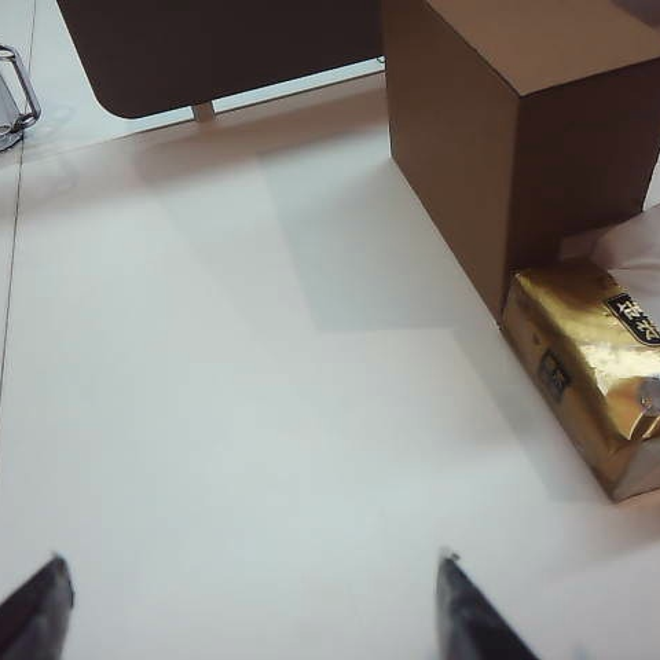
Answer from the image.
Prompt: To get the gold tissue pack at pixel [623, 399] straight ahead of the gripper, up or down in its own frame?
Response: Shift down.

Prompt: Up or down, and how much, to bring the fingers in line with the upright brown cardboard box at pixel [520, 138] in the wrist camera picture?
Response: Up: 1 centimetre.

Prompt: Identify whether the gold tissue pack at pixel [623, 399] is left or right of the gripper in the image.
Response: Right.

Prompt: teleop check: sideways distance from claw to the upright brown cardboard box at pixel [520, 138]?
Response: Right: 12 centimetres.

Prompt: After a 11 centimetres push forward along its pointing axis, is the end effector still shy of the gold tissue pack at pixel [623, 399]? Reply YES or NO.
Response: YES.

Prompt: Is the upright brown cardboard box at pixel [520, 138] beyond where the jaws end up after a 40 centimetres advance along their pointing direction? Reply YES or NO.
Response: NO.

